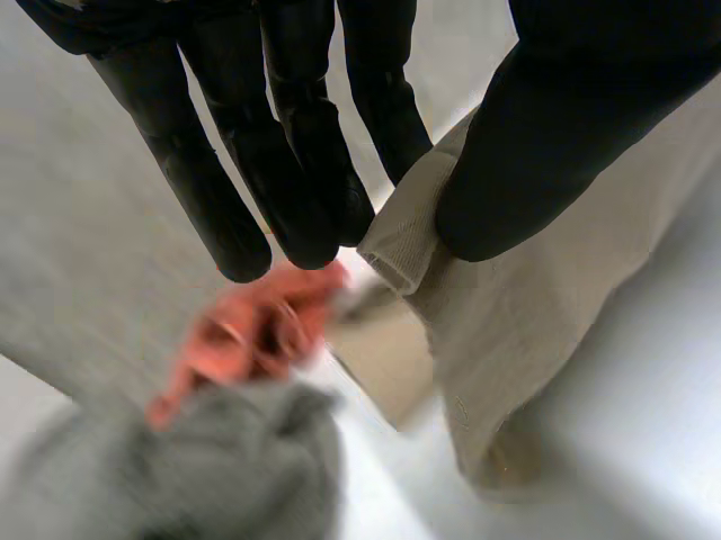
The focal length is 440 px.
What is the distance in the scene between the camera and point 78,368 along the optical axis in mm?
699

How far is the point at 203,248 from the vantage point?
72.8cm

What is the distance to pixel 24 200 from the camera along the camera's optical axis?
622mm

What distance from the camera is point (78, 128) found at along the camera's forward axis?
62.7 cm

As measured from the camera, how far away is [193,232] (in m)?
0.716

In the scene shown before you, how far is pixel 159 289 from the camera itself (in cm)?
71.7

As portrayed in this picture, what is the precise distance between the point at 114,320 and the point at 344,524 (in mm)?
577

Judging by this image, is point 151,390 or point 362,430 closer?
point 362,430

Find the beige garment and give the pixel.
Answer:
(530,304)

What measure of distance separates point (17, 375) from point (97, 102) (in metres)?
0.416

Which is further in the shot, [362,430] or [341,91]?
[341,91]

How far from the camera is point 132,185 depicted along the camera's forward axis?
0.668m

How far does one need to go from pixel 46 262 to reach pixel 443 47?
75.1 centimetres

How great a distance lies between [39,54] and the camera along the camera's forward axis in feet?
1.943

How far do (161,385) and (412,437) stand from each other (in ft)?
1.964

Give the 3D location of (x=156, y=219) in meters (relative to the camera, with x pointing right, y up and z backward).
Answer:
(-0.323, 0.085, -0.691)

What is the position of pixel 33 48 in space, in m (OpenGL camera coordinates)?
(-0.440, 0.302, -0.589)
